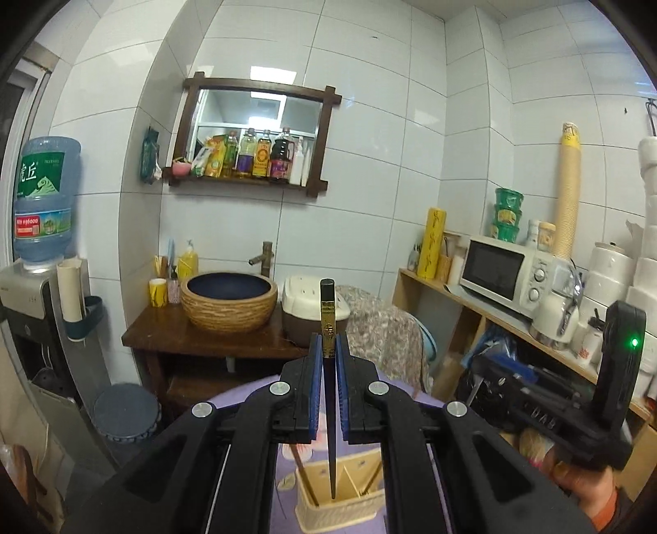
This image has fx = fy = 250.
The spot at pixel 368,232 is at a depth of 130.4 centimeters.
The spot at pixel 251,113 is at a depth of 97.1 centimeters.
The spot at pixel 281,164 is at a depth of 97.2 centimeters.
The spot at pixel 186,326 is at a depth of 81.6 centimeters.
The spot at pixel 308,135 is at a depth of 108.1 centimeters.
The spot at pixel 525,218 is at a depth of 98.6 centimeters.
